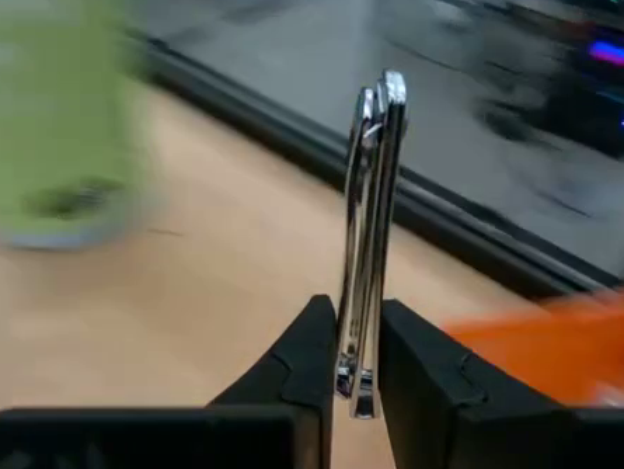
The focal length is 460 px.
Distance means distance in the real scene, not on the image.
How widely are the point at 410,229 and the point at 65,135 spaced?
21.3 cm

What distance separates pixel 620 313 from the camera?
0.215m

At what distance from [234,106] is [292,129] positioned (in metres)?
0.053

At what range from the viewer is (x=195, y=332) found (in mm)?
239

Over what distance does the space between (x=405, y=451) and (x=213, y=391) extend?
15.7cm

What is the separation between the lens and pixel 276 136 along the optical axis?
0.346m

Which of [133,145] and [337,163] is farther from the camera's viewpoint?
[337,163]

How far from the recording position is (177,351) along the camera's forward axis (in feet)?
0.754

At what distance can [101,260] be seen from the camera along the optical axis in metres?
0.262

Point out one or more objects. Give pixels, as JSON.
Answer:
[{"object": "silver tube", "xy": [368, 222]}]

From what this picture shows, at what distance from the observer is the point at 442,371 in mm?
69

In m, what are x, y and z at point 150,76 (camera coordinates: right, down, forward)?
(-0.140, -0.137, 0.391)

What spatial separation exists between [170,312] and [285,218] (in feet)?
0.326

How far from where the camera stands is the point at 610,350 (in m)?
0.238

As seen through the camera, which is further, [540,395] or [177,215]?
[177,215]

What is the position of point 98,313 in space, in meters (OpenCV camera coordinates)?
(-0.114, 0.042, 0.239)

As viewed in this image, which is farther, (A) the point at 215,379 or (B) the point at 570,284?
(B) the point at 570,284

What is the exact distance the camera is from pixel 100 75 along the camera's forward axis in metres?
0.210
